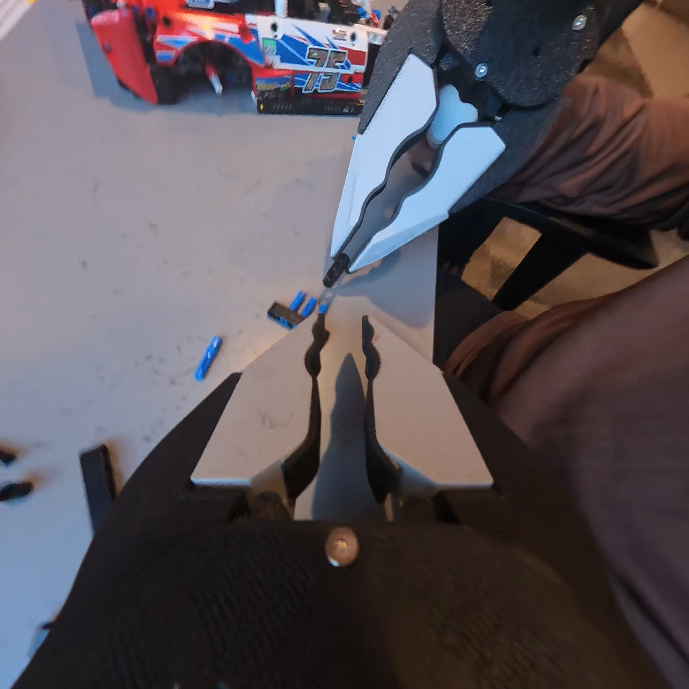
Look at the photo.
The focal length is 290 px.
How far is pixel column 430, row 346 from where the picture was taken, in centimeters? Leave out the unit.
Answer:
19.6
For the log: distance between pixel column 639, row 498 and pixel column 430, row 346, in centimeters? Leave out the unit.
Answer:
12.9
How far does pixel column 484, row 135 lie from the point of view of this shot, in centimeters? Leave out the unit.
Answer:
14.7
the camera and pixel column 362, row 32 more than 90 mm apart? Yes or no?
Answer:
Yes
